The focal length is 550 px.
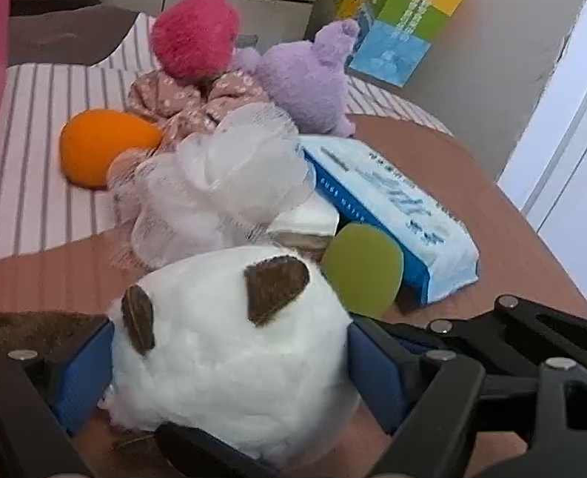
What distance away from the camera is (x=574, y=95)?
67.1 cm

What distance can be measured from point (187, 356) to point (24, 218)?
0.160 meters

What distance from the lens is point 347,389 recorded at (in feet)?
0.445

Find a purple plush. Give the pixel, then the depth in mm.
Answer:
(310, 84), 326 mm

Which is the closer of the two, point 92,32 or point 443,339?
point 443,339

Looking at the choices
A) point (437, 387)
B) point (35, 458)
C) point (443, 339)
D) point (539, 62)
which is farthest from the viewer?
point (539, 62)

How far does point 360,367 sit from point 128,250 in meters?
0.159

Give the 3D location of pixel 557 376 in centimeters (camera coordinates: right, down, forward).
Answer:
(4.9, 2.6, 9.1)

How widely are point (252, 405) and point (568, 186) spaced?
0.810m

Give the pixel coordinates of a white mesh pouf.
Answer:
(229, 187)

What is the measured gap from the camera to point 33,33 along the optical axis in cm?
43.9

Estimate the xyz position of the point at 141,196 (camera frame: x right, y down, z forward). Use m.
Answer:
(-0.065, -0.018, 0.230)

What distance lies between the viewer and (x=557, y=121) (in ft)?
2.282

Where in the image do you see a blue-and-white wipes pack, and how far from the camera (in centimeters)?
(399, 217), 28.5 centimeters

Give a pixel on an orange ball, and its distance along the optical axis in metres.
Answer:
[103,147], 0.257 metres

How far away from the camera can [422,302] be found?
10.59 inches

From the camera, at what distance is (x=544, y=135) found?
71.0cm

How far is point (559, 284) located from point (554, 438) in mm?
317

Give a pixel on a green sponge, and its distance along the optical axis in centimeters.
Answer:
(362, 269), 25.5 centimeters

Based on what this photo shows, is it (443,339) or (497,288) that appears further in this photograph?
(497,288)

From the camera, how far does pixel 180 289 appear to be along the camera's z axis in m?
0.134

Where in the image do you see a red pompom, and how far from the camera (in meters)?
[195,35], 0.294 meters

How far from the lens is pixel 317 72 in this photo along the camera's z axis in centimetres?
32.3
